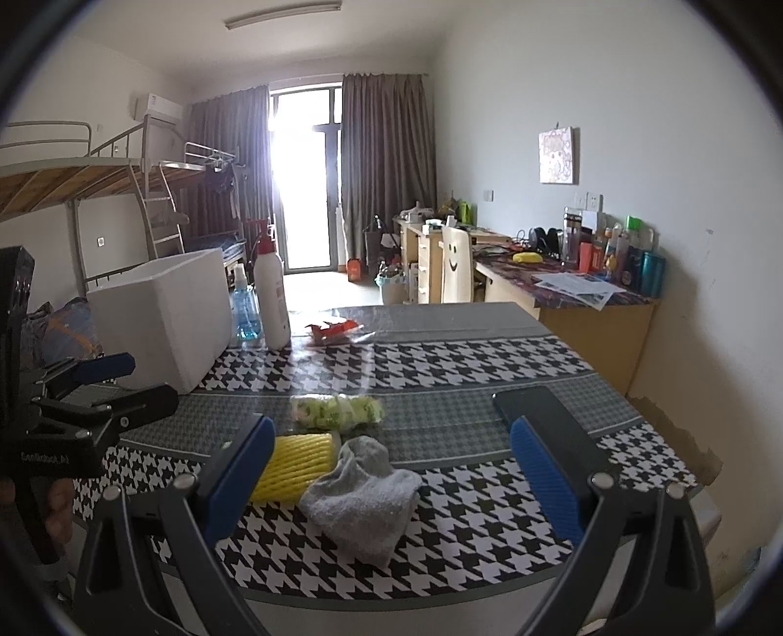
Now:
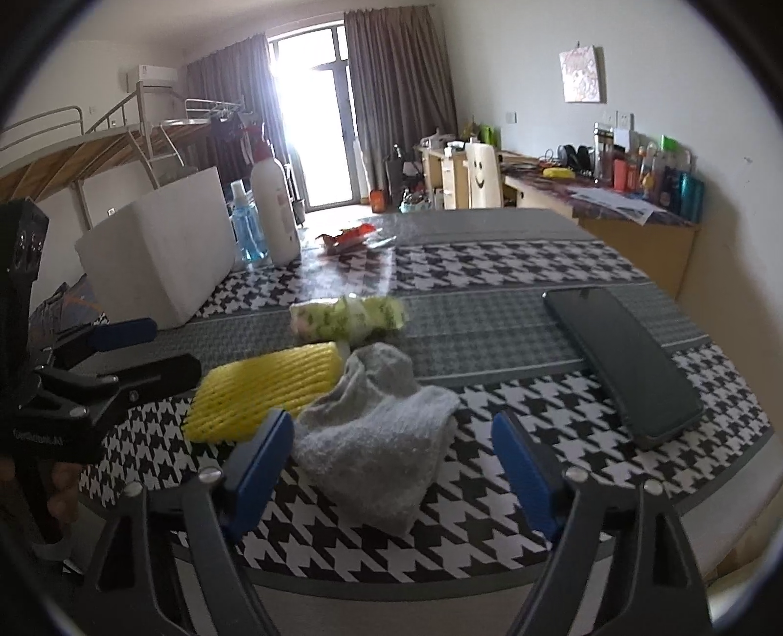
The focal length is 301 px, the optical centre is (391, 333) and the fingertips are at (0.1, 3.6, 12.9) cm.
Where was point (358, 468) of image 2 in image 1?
[355, 523]
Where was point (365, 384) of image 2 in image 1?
[355, 467]
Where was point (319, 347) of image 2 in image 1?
[319, 437]
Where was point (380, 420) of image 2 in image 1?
[368, 493]
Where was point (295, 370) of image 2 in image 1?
[302, 454]
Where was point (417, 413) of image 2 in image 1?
[393, 489]
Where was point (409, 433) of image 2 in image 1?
[388, 502]
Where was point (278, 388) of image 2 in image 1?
[288, 466]
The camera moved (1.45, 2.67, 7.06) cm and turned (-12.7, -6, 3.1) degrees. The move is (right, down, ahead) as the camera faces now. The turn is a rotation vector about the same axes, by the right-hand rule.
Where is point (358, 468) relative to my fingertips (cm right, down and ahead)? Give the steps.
In image 1: (355, 523)
Lens distortion: large, but it has little effect on this depth
Without the rotation = (355, 523) rotated by (12.7, 6, -3.1) degrees = (396, 440)
Shift in x = 396 − 358 = 38 px
Pixels from centre = 396 − 391 = 5 px
Depth = (focal length × move right − pixels from centre × move ahead) / shift = (301 × 1.45 − 5 × 7.06) / 38 = (436.45 − 35.3) / 38 = 401.15 / 38 = 10.6 cm
Right of the camera ≈ -1.3 cm
Down from the camera ≈ 5.1 cm
From the fingertips = (right, down, depth) − fingertips = (-1.3, 5.1, 10.6) − (0.1, 3.6, 12.9) = (-1.4, 1.5, -2.3) cm
Would the fingertips close on that exact spot? maybe
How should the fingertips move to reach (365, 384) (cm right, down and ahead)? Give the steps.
In image 1: (355, 467)
Lens distortion: small
Without the rotation = (355, 467) rotated by (12.7, 6, -3.1) degrees = (393, 393)
Shift in x = 393 − 365 = 28 px
Pixels from centre = 393 − 391 = 2 px
Depth = (focal length × move right − pixels from centre × move ahead) / shift = (301 × 1.45 − 2 × 7.06) / 28 = (436.45 − 14.12) / 28 = 422.33 / 28 = 15.1 cm
Right of the camera = (x − centre x) × depth / focal length = (365 − 391) × 15.1 / 301 = -1.3 cm
Down from the camera = (y − centre y) × depth / focal length = (384 − 333) × 15.1 / 301 = 2.6 cm
From the fingertips = (right, down, depth) − fingertips = (-1.3, 2.6, 15.1) − (0.1, 3.6, 12.9) = (-1.4, -1.0, 2.2) cm
Would the fingertips close on that exact spot? no
